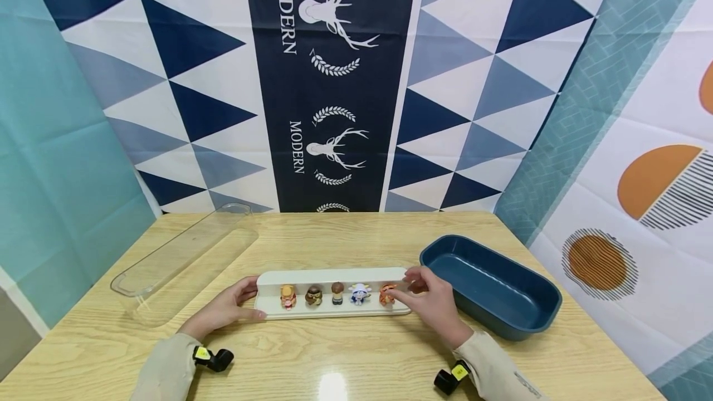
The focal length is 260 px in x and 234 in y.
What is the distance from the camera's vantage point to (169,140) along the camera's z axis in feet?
2.10

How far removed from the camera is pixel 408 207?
2.681 ft

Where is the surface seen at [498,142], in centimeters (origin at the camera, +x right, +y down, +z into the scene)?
(37.9, -16.1, 66.2)

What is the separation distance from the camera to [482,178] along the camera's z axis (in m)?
0.73

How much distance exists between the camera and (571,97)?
23.65 inches

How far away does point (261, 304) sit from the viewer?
503mm

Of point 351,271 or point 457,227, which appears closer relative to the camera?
point 351,271

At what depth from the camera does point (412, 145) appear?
0.67 m

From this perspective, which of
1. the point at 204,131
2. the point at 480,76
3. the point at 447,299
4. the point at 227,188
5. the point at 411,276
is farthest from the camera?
the point at 227,188

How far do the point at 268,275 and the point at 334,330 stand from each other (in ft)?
0.55

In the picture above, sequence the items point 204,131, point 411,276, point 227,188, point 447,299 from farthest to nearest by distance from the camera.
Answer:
point 227,188
point 204,131
point 411,276
point 447,299

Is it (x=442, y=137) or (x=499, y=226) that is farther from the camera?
(x=499, y=226)

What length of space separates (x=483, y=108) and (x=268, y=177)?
56.3 cm

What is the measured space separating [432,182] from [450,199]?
0.10 metres

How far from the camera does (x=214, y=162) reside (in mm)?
677

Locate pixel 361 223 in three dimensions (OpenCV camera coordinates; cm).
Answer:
(4.1, 7.2, 76.6)

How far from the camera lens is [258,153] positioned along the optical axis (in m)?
0.67

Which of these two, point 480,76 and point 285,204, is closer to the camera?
point 480,76

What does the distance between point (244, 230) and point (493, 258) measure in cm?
62.3

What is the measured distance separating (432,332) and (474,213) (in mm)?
462

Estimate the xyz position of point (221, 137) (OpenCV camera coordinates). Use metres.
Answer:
(-0.304, -0.170, 0.635)

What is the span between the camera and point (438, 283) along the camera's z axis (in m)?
0.44

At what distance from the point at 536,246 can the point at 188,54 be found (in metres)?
0.94
